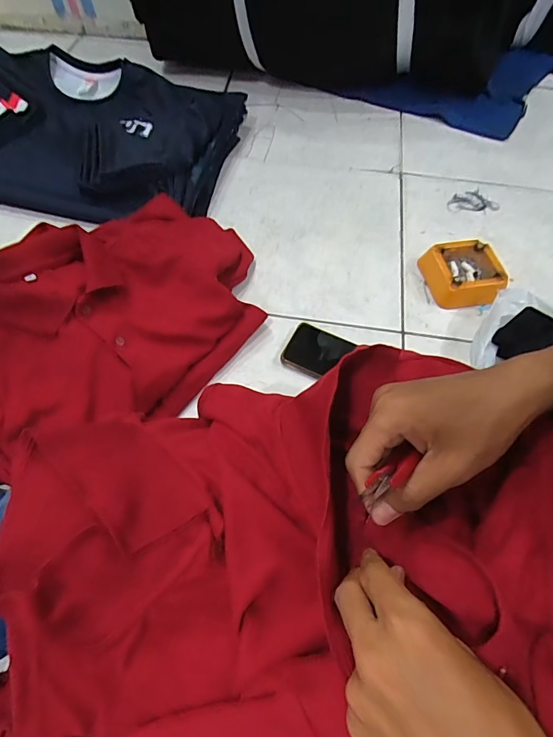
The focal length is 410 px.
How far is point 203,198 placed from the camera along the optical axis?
28.52 inches

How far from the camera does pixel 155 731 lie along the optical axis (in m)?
0.25

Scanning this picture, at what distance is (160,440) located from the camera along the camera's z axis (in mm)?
302

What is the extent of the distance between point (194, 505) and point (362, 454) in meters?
0.12

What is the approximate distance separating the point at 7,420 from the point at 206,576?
12.71 inches

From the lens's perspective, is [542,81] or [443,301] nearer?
[443,301]

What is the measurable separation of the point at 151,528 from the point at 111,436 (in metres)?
0.07

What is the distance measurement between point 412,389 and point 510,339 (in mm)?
394

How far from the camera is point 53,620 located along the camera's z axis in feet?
0.77

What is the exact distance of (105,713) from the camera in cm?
26.7

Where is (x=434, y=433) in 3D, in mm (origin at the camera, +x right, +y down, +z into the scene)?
(95, 42, 249)

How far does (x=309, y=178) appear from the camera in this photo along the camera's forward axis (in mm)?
812

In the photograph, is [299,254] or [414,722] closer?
[414,722]

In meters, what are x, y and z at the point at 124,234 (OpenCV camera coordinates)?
(-0.216, -0.182, 0.591)

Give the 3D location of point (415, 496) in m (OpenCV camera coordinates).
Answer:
(0.086, 0.082, 0.251)

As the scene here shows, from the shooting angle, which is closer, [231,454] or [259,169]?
[231,454]

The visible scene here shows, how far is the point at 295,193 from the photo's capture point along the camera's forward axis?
78.6 cm

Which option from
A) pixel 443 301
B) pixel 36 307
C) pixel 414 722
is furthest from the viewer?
pixel 443 301

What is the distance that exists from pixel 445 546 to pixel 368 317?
43.9 cm

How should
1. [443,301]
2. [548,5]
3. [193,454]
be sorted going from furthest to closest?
[548,5]
[443,301]
[193,454]

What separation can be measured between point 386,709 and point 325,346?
0.48 m

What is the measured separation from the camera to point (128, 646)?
0.26m

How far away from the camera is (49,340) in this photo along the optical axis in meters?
0.49
